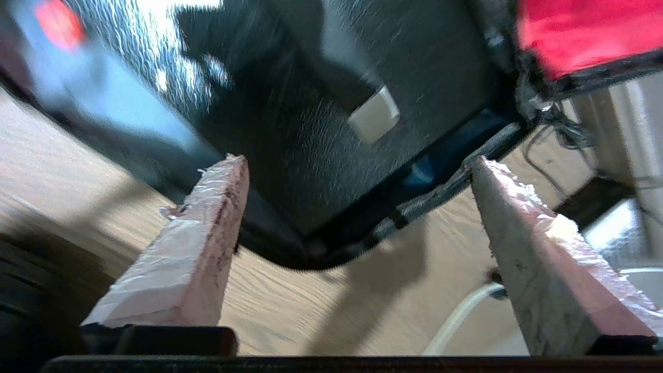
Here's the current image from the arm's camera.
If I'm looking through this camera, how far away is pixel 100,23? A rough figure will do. 16 cm
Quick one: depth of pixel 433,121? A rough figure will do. 22 cm
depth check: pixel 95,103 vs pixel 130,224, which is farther pixel 130,224
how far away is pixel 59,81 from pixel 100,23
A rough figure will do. 4 cm
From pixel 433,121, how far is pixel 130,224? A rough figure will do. 33 cm
